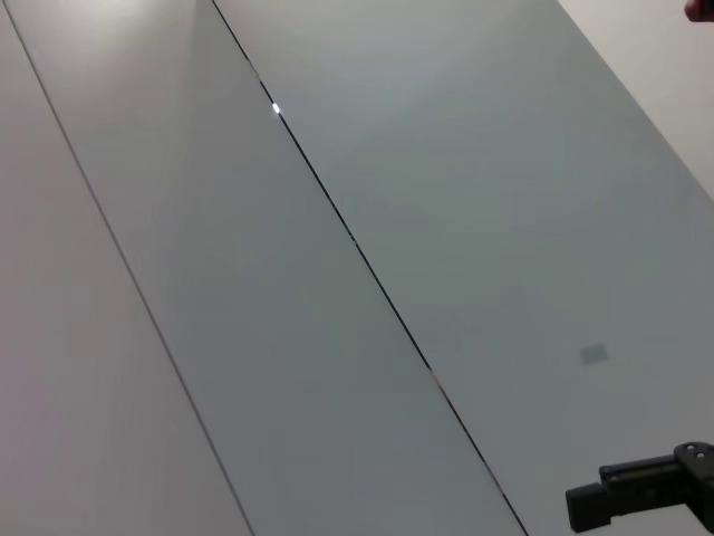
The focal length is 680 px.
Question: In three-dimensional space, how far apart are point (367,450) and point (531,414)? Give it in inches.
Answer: approx. 9.4 in

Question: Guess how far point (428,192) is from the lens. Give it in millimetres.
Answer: approx. 914 mm

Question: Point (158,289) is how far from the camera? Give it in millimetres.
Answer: approx. 651 mm

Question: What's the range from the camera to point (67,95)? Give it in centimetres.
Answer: approx. 70.8 cm

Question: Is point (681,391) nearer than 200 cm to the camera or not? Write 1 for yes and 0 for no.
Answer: 1

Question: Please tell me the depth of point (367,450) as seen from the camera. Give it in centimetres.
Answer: approx. 73.9 cm

